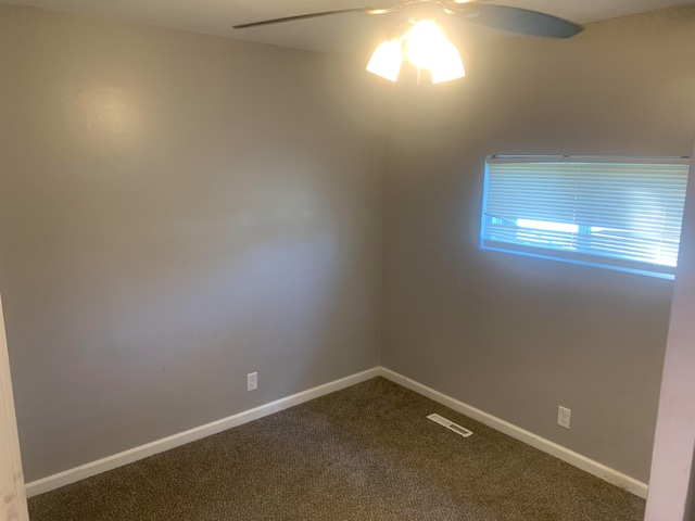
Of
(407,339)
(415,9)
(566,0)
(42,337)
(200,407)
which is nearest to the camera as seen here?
(415,9)

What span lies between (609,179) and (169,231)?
2.25m

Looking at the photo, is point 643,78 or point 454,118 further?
point 454,118

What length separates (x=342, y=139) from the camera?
128 inches

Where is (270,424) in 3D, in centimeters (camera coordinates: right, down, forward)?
(-48, 104, 312)

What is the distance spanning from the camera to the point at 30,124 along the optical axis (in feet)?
7.18

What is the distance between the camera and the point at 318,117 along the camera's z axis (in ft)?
10.2

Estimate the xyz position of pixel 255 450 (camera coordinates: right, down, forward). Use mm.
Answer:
(-526, 1092, 2836)

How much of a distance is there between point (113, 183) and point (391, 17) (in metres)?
1.55

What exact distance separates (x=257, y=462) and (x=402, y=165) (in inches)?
81.9

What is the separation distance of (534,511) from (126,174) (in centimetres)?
257

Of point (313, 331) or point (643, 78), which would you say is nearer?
point (643, 78)

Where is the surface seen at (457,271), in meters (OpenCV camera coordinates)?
(0.70, 0.07, 3.14)

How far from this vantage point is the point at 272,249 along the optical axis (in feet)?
10.1

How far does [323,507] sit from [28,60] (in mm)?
2428

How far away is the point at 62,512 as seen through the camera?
7.62ft

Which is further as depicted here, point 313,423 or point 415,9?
point 313,423

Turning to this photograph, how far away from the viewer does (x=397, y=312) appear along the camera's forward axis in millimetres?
3615

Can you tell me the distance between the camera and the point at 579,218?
253cm

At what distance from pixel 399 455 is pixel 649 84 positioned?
7.36 ft

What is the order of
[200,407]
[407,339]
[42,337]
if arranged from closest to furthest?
[42,337]
[200,407]
[407,339]

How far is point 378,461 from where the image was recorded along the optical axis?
108 inches

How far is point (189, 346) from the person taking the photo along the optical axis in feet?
9.32
